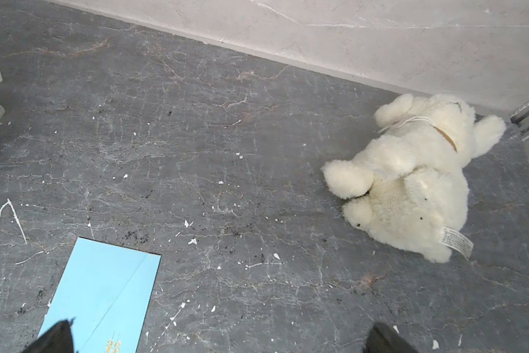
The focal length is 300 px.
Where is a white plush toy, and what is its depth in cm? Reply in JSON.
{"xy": [405, 181], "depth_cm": 33.5}
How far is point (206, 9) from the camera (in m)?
0.55
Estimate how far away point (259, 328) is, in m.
0.35
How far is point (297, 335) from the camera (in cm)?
34.9
